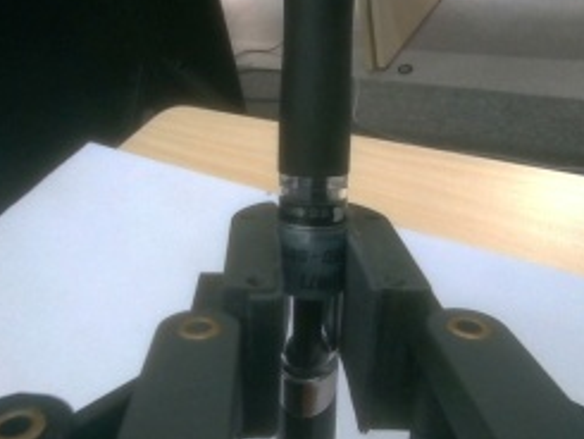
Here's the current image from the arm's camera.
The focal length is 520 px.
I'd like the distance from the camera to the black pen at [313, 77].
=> ~3.5 inches.
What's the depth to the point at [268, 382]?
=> ~3.1 inches.
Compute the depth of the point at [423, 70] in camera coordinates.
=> ~67.1 inches.
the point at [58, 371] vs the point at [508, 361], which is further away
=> The point at [58, 371].
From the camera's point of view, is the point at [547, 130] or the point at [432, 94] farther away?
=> The point at [432, 94].
